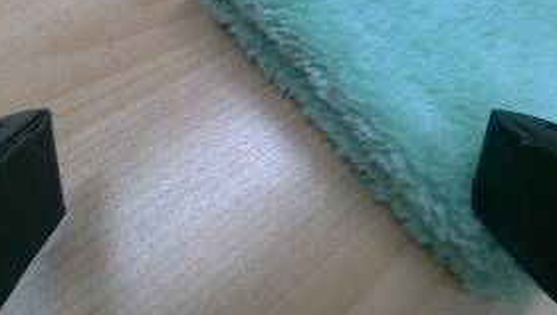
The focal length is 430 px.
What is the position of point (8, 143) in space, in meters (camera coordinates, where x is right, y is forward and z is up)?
(-0.047, 0.070, 0.002)

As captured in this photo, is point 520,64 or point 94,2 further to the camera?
point 94,2

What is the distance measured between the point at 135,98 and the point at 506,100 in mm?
91

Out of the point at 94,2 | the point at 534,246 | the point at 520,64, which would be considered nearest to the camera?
the point at 534,246

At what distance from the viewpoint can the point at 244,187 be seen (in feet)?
0.366

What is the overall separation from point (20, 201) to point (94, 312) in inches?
1.45

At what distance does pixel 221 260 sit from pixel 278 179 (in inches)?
1.00

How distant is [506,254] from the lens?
0.296 ft

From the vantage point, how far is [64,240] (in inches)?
3.94

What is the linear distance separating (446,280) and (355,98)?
0.170 feet

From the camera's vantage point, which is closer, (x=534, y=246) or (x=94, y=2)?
(x=534, y=246)

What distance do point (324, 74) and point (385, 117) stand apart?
0.017m

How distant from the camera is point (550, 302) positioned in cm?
11.3

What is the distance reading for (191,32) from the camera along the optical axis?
4.98 inches

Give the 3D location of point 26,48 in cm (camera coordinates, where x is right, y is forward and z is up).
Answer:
(-7.4, 11.7, 3.2)

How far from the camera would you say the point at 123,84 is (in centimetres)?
11.7

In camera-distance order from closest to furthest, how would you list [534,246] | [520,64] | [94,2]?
1. [534,246]
2. [520,64]
3. [94,2]

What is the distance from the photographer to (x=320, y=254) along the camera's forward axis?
0.356 ft

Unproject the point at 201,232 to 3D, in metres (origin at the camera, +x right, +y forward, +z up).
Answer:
(-0.019, 0.106, -0.018)

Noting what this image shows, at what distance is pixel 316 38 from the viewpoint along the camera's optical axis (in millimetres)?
105

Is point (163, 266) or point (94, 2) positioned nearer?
point (163, 266)

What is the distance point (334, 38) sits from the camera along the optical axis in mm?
106
